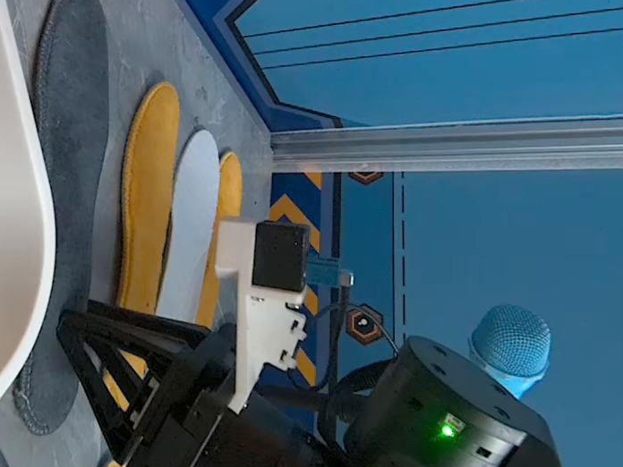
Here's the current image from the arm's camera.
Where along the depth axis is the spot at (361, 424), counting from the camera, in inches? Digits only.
13.3

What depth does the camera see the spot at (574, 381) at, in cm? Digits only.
80.1

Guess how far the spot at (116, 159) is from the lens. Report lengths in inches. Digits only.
16.1

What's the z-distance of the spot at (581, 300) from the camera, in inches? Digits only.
32.2

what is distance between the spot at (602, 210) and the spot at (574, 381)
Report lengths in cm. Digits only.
18.1

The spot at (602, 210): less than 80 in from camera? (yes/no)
Yes.

